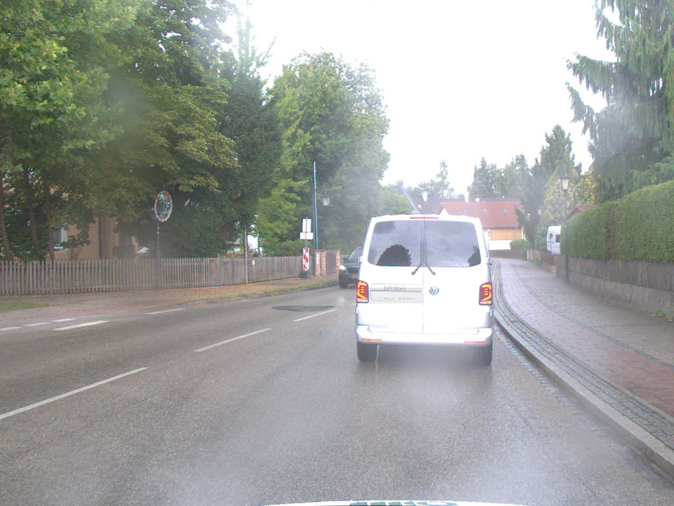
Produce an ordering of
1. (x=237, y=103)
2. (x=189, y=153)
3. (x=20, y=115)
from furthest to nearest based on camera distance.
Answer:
(x=237, y=103) > (x=189, y=153) > (x=20, y=115)

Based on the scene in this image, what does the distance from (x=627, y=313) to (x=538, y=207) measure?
4490 centimetres

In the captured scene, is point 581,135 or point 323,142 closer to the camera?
point 581,135

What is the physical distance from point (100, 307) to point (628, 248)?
13.0 meters

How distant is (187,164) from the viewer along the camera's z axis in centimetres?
2304

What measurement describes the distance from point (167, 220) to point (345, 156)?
70.3 ft

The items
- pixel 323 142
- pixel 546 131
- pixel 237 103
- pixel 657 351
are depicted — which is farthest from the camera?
pixel 546 131

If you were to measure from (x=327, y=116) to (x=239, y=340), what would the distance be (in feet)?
110

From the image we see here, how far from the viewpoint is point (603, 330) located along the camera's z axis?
11.5 m

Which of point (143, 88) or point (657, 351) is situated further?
point (143, 88)

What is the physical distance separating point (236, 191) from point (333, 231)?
17273 mm

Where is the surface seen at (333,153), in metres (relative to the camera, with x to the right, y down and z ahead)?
(-0.22, -5.97, 42.93)

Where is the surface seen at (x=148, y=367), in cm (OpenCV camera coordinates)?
(-247, 143, 904)

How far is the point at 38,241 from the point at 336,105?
81.0 feet

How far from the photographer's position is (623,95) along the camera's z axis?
1746cm

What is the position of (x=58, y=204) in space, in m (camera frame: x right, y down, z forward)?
(-9.13, -1.51, 22.77)

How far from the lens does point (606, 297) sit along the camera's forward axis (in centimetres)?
1827

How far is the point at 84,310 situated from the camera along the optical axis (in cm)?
1664

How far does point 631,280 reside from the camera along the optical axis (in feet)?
53.0

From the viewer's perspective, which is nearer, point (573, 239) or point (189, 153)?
point (189, 153)

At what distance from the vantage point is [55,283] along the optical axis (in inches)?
827

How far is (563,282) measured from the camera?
26.7 m

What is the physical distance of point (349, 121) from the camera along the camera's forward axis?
140ft
